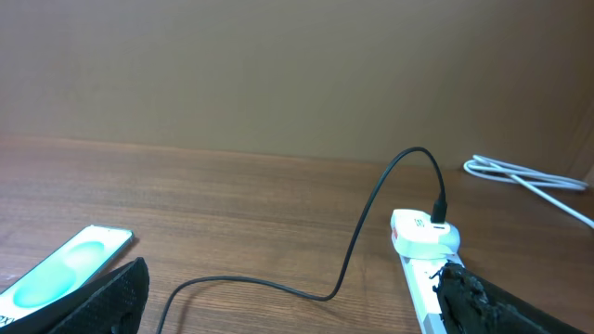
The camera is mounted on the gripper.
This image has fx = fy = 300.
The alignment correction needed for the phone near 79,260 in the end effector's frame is 24.2 centimeters left and 16.3 centimeters down.
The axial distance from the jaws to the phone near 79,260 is 18.6 centimeters.
